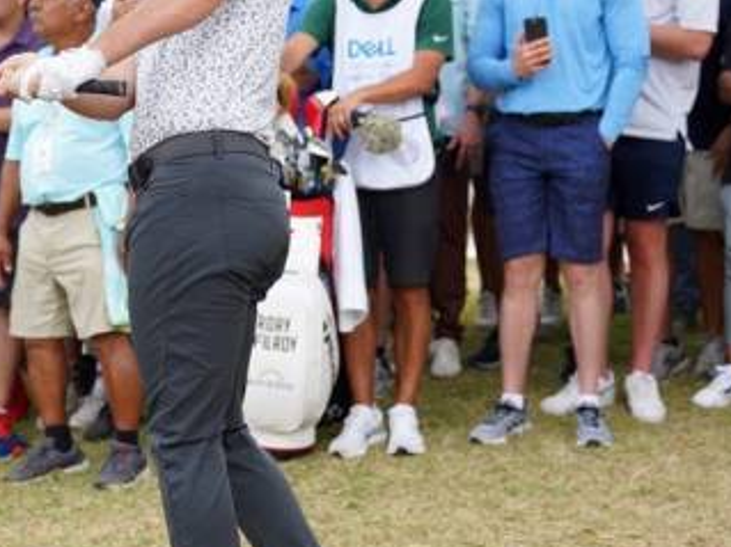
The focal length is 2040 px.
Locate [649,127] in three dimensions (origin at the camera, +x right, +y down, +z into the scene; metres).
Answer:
(1.21, -0.62, 8.75)

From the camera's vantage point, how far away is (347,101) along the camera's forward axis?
8.34 meters

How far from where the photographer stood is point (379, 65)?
8.49 metres

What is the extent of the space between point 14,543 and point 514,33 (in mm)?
2992

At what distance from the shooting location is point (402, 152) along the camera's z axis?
8446mm

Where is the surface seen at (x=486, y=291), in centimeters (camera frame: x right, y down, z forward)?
(63, 9, 1068)

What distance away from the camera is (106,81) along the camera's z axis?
5.20 m

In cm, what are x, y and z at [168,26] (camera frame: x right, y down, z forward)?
(-46, -57, 469)

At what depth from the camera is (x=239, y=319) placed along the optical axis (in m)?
4.97

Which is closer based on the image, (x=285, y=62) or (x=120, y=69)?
(x=120, y=69)

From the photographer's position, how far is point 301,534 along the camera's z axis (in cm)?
515

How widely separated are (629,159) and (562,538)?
2218 millimetres

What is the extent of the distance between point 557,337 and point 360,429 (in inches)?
98.8

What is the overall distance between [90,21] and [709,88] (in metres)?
2.93

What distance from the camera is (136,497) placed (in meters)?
7.95

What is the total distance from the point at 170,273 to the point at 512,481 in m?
3.22

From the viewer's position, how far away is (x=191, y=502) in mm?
4921

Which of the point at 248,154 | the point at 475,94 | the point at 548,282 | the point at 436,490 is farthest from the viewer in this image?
the point at 548,282

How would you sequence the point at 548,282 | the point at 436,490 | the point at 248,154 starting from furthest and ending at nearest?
the point at 548,282 > the point at 436,490 > the point at 248,154

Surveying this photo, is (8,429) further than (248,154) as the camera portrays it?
Yes

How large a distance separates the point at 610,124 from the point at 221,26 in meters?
3.57

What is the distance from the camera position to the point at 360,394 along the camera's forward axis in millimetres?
8544
